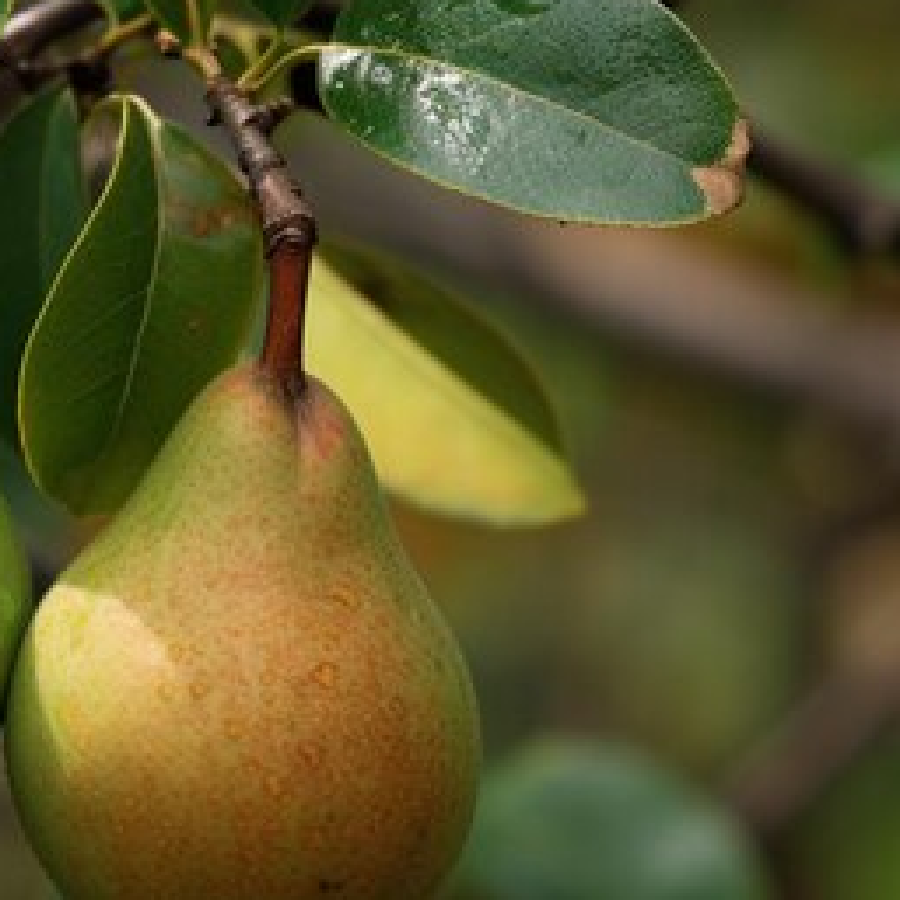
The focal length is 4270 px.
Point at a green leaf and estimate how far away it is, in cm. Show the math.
Location: (534, 85)
Edge pixels: (341, 15), (744, 155)
Size in pixels = √((744 − 341)² + (155 − 15)²) = 427 px
Actual size ≈ 6.1 cm
Distance from the camera = focal length × actual size ÷ size in pixels = 4270 × 6.1 ÷ 427 = 61.0 cm
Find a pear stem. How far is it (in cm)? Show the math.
Location: (271, 211)
Edge pixels: (215, 54), (306, 386)
Size in pixels = √((306 − 215)² + (386 − 54)²) = 344 px
Actual size ≈ 4.9 cm
Distance from the camera = focal length × actual size ÷ size in pixels = 4270 × 4.9 ÷ 344 = 60.8 cm
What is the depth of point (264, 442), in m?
0.605
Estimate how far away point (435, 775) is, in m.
0.585
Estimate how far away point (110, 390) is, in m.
0.637
